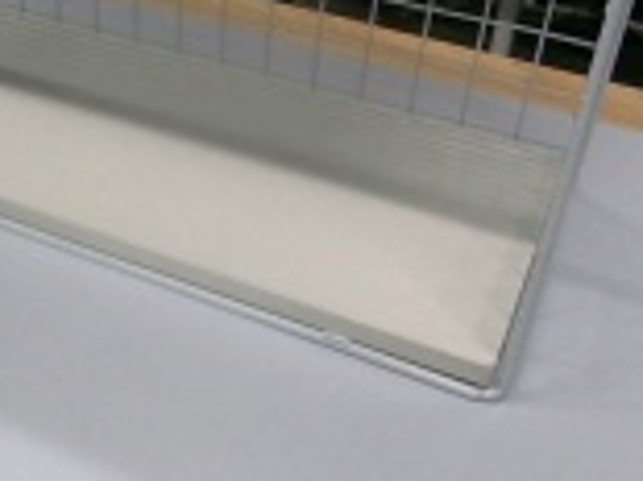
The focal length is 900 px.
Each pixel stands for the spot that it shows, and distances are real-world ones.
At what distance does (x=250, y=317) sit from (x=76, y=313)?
64 millimetres

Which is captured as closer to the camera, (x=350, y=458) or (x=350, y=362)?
(x=350, y=458)

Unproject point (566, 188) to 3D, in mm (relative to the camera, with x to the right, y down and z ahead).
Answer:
(78, -17, 297)

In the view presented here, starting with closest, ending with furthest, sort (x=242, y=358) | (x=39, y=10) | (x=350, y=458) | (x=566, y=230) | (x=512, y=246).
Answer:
1. (x=350, y=458)
2. (x=242, y=358)
3. (x=512, y=246)
4. (x=566, y=230)
5. (x=39, y=10)

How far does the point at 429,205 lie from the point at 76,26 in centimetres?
23.2

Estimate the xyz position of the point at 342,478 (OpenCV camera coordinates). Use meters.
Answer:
(0.006, 0.073, 0.280)

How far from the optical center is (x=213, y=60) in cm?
46.5

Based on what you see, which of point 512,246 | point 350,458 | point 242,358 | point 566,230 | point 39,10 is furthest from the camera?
point 39,10

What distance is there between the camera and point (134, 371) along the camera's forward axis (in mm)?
305

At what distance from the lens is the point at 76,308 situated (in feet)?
1.071

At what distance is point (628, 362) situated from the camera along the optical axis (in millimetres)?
337

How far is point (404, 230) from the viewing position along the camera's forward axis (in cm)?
36.3

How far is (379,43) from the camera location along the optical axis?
20.53 inches

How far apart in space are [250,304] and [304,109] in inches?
5.30

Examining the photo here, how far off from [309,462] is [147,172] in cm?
15.4

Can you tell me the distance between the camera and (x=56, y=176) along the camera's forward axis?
1.215 feet

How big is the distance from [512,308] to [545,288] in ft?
0.130

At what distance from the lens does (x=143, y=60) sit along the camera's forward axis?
0.457 meters

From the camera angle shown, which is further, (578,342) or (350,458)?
(578,342)

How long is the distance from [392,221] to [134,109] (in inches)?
5.45

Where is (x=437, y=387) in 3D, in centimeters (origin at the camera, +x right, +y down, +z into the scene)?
(3.9, 5.0, 31.5)

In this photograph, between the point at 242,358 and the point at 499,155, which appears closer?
the point at 242,358

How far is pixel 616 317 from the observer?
35.6cm
